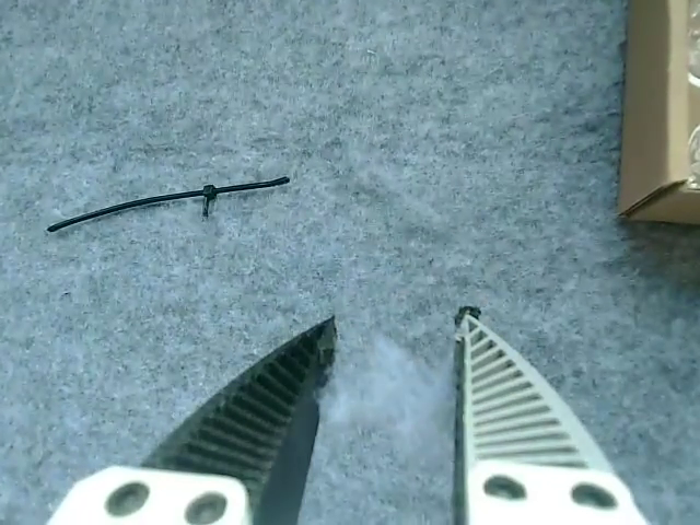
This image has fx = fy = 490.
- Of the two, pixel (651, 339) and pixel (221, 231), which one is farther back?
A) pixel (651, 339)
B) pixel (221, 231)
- B
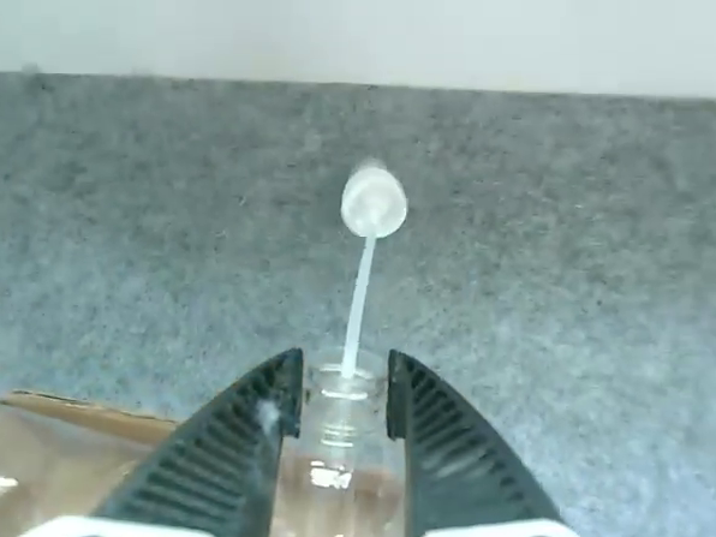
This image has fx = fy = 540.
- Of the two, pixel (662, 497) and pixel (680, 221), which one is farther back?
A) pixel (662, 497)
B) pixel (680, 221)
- B
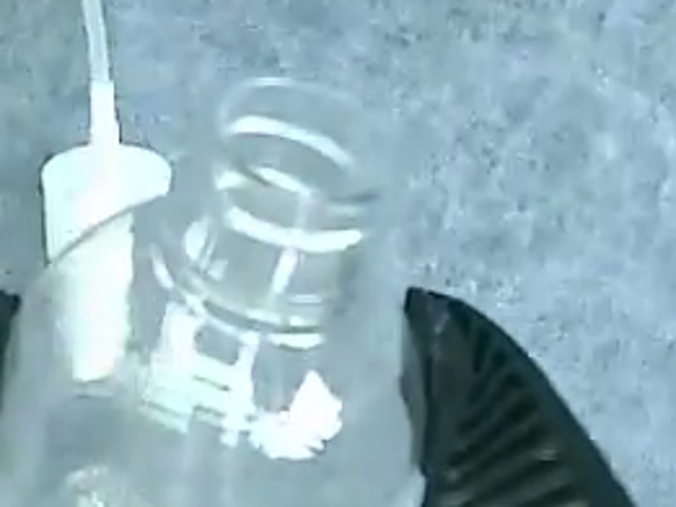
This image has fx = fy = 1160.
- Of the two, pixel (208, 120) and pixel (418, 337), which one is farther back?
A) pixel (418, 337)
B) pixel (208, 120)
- B
